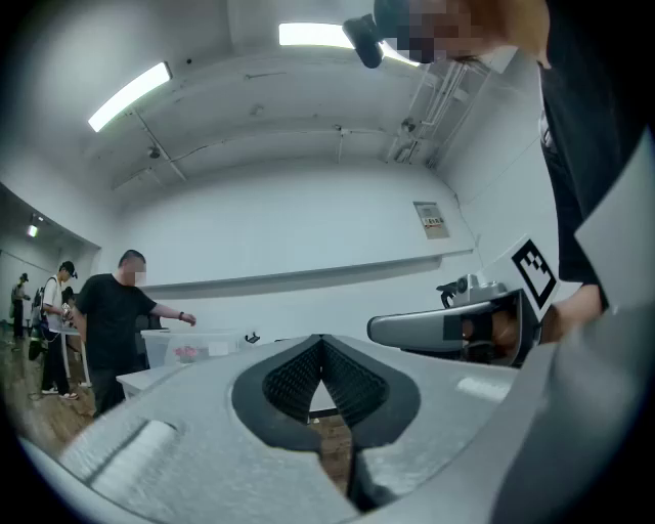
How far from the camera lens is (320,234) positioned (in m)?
1.582

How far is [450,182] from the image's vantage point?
76.30 inches

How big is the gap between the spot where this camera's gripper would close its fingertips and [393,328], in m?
0.049

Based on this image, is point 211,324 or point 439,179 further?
point 439,179

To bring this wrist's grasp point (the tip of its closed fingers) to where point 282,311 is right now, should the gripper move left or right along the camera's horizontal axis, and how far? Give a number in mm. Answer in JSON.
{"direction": "left", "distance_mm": 415}

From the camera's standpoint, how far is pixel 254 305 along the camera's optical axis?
1452 mm

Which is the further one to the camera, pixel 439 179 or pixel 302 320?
pixel 439 179

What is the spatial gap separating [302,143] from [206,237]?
167.5 cm

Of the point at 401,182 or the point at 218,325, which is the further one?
the point at 401,182

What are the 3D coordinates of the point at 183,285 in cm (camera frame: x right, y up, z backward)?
(-159.6, -29.7, -138.8)

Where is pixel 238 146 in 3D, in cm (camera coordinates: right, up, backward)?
(-110.9, 146.1, -159.9)

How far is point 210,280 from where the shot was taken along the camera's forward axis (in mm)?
1364

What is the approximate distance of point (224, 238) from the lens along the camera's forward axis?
1.504m

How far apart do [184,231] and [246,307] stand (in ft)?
4.064

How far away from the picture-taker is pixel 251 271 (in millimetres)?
1415

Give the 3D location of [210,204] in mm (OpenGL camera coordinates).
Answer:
(-1438, 694, -1636)

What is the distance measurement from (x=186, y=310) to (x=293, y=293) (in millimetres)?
1285

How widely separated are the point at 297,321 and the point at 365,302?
0.711m

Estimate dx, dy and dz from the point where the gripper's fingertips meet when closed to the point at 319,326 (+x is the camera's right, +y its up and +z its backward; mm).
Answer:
(-52, -605, -1313)

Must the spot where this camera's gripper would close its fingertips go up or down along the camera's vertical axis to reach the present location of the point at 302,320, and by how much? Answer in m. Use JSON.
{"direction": "down", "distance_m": 0.548}

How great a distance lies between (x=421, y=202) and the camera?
1850 millimetres

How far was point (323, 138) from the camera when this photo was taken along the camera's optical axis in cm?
171.8

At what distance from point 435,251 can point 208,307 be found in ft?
8.772

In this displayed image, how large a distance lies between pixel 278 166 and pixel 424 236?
2085mm

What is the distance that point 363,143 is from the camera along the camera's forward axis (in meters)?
1.840
